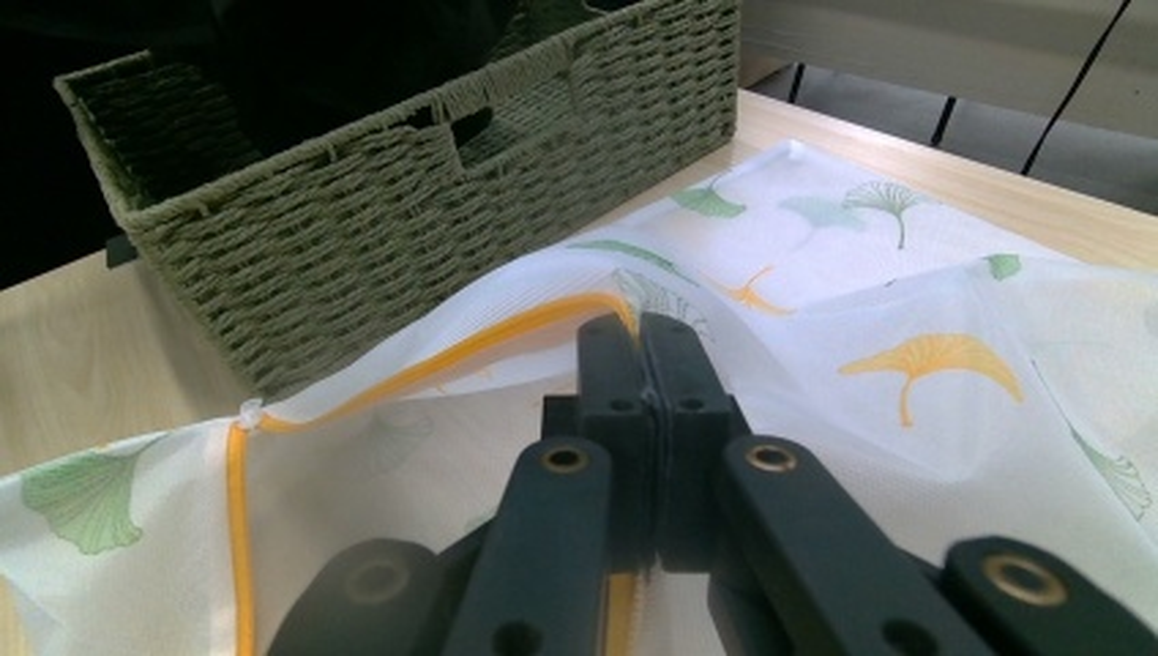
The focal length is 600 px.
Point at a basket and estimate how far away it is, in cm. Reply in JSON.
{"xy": [312, 241], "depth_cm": 28.3}
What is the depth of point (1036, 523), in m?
0.210
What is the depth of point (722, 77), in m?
0.412
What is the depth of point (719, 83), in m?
0.414
